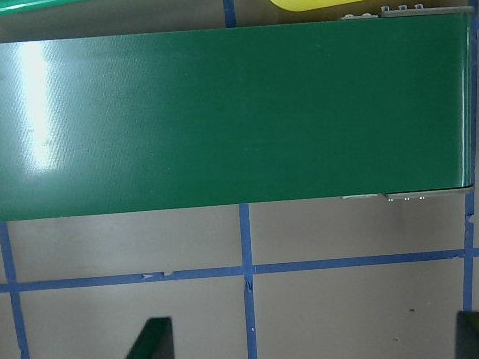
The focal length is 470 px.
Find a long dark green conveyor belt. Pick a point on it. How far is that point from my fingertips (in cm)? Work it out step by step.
Where the fingertips would meet: pixel (311, 324), depth ≈ 16.0 cm
Long dark green conveyor belt: pixel (347, 107), depth ≈ 39.6 cm
Forward = object depth - fingertip depth = 39.6 - 16.0 = 23.6 cm
Right of the fingertips ≈ 4.8 cm
Down from the fingertips ≈ -10.0 cm
Straight-line distance = √(forward² + right² + down²) = √(23.6² + 4.8² + (-10.0)²) = 26.1 cm
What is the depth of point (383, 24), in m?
0.39
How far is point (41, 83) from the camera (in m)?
0.38
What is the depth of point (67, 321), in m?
0.50
